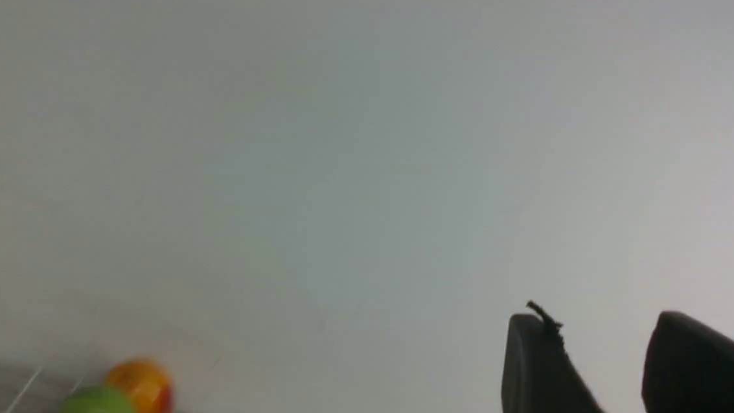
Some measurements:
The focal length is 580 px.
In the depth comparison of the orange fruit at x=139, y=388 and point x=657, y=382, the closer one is point x=657, y=382.
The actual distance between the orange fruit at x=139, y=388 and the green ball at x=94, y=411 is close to 43 millimetres.
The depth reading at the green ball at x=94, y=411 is 489 millimetres.
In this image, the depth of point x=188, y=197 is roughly 501 millimetres.
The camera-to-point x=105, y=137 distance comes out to 480 millimetres.
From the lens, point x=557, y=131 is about 506 millimetres away.
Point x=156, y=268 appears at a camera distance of 521 millimetres.
